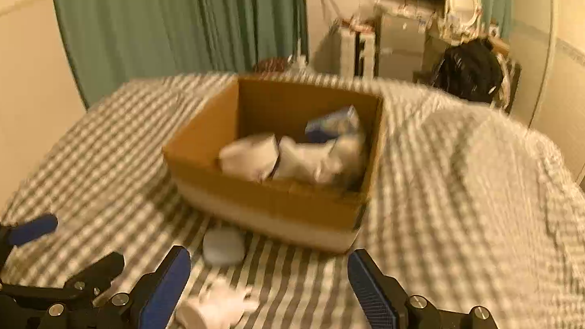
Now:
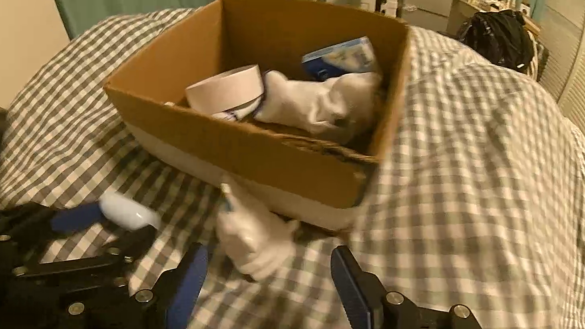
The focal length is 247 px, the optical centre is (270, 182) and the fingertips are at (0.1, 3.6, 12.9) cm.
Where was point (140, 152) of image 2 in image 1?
[182, 205]
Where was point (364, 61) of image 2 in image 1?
[352, 126]
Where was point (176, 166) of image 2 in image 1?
[220, 216]
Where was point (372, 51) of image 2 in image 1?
[357, 116]
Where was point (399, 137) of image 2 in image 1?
[381, 180]
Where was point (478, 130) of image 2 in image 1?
[442, 165]
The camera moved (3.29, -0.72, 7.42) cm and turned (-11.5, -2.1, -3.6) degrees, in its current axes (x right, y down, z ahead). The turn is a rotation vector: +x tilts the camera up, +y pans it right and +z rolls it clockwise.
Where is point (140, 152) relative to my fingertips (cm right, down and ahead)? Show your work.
Match in image 1: (182, 205)
Lens distortion: too large to triangulate
Depth by eye ≈ 22.7 cm
Right of the camera ≈ -13.3 cm
Down from the camera ≈ -3.1 cm
From the fingertips = (right, down, depth) - fingertips = (-13.3, -3.1, 22.7) - (0.1, 3.6, 12.9) = (-13.4, -6.7, 9.8) cm
Between the fingers? no
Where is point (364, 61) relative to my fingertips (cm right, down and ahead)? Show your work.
Match in image 1: (352, 126)
Lens distortion: too large to triangulate
Depth by eye ≈ 19.2 cm
Right of the camera ≈ 8.5 cm
Down from the camera ≈ -11.0 cm
From the fingertips = (right, down, depth) - fingertips = (8.5, -11.0, 19.2) - (0.1, 3.6, 12.9) = (8.4, -14.6, 6.3) cm
Between the fingers? no
